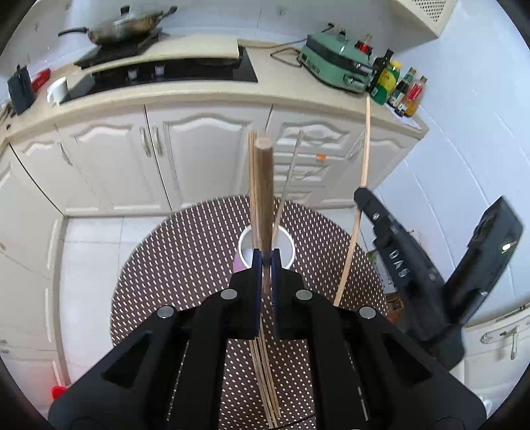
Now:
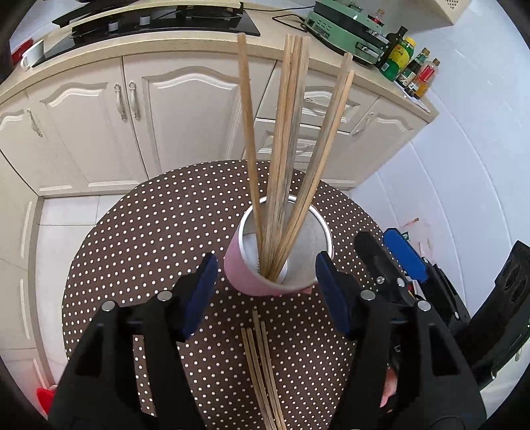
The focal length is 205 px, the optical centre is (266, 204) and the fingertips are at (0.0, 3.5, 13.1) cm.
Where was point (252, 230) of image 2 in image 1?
[248, 246]
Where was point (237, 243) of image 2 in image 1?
[237, 256]
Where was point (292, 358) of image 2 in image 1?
[285, 360]
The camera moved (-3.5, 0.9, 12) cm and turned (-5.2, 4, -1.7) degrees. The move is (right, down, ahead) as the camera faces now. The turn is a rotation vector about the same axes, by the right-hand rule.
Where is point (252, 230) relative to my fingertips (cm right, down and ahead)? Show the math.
Match in image 1: (248, 246)
Lens distortion: too large to triangulate
Depth ≈ 17.1 cm
Right of the camera = (x - centre x) * depth / focal length = (252 - 266) * 17.1 / 205 = -1.2 cm
Down from the camera = (y - centre y) * depth / focal length = (230 - 204) * 17.1 / 205 = 2.2 cm
Offset = (right, down, depth) - fingertips = (-1.2, 2.2, 17.1) - (0.0, 3.5, 13.1) = (-1.2, -1.3, 4.0) cm
Between the fingers? no
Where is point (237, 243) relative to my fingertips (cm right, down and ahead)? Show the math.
Match in image 1: (237, 256)
Lens distortion: too large to triangulate
Depth ≈ 14.6 cm
Right of the camera = (x - centre x) * depth / focal length = (237 - 266) * 14.6 / 205 = -2.1 cm
Down from the camera = (y - centre y) * depth / focal length = (243 - 204) * 14.6 / 205 = 2.8 cm
Offset = (right, down, depth) - fingertips = (-2.1, 2.8, 14.6) - (0.0, 3.5, 13.1) = (-2.1, -0.7, 1.5) cm
Between the fingers? no
